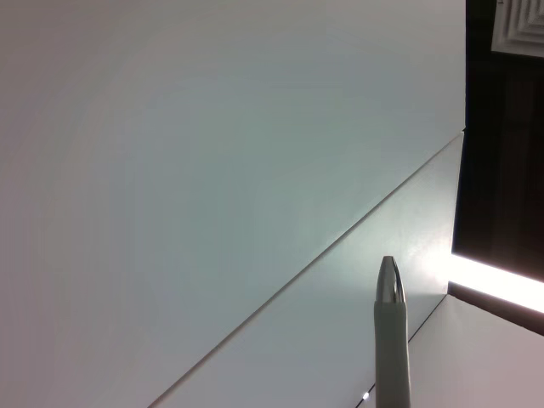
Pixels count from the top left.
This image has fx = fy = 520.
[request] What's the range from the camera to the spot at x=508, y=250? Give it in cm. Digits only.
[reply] 334.1
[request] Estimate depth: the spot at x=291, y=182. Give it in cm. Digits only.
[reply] 59.0
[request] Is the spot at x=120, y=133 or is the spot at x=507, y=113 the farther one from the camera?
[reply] spot at x=507, y=113
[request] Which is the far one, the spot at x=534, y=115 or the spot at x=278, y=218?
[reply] spot at x=534, y=115
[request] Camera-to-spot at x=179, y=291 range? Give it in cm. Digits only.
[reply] 50.6
